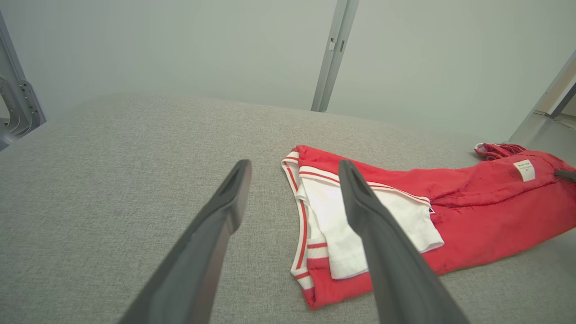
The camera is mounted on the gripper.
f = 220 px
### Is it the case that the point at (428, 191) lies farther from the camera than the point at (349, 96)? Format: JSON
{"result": false}

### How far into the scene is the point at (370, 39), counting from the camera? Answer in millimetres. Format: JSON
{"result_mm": 743}

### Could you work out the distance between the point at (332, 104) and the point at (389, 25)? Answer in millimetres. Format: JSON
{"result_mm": 319}

